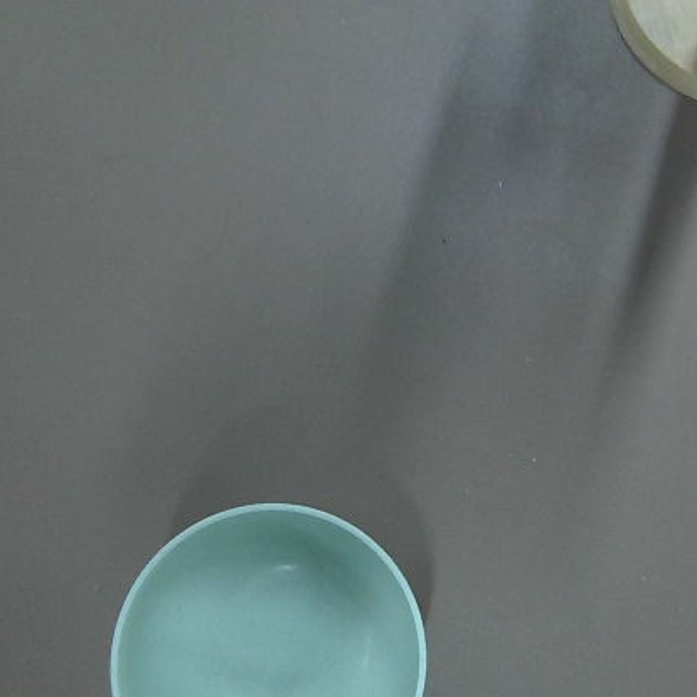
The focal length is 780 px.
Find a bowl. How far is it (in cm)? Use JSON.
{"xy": [270, 638], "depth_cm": 38.2}
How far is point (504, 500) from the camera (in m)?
0.40
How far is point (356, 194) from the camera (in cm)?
41.4
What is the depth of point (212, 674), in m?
0.37
